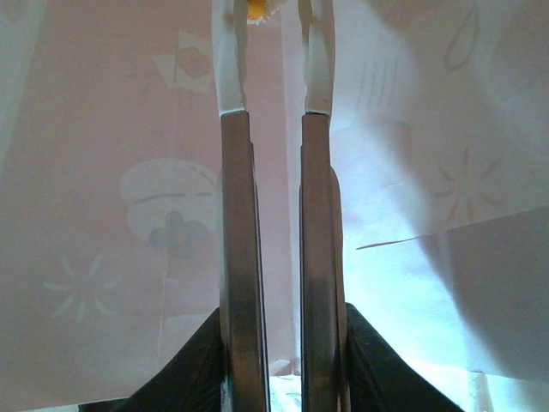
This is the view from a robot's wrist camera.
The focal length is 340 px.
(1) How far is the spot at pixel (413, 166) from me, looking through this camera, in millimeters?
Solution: 185 mm.
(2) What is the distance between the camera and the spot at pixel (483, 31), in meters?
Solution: 0.151 m.
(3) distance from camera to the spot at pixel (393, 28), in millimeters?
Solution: 178 mm.
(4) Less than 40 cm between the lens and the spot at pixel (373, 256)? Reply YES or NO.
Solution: YES.
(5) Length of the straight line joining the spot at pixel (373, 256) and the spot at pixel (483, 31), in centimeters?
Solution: 13.2 cm.
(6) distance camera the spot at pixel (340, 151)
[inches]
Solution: 8.5 in.
